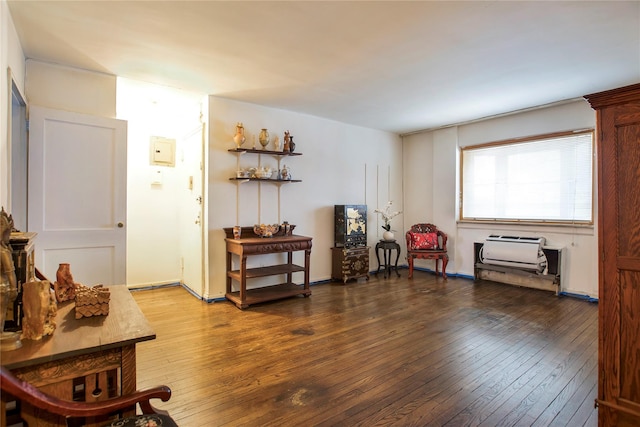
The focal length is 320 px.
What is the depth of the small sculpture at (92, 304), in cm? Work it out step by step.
Edge pixels: (74, 299), (110, 299)
Physical size ≈ 16.1 cm
Size in the image = 110 − 74 = 36 px
Depth = focal length × physical size ÷ size in the image = 320 × 16.1 ÷ 36 = 143.1 cm
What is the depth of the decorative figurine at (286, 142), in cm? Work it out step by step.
Edge pixels: (287, 130), (286, 152)
Physical size ≈ 31.8 cm
Size in the image = √((287 − 286)² + (152 − 130)²) = 22 px
Depth = focal length × physical size ÷ size in the image = 320 × 31.8 ÷ 22 = 462.5 cm
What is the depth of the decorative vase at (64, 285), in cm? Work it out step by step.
Edge pixels: (62, 262), (68, 300)
Physical size ≈ 19.4 cm
Size in the image = √((68 − 62)² + (300 − 262)²) = 38 px
Depth = focal length × physical size ÷ size in the image = 320 × 19.4 ÷ 38 = 163.4 cm
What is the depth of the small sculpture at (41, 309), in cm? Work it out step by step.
Edge pixels: (39, 279), (38, 340)
Physical size ≈ 21.8 cm
Size in the image = √((39 − 38)² + (340 − 279)²) = 61 px
Depth = focal length × physical size ÷ size in the image = 320 × 21.8 ÷ 61 = 114.4 cm
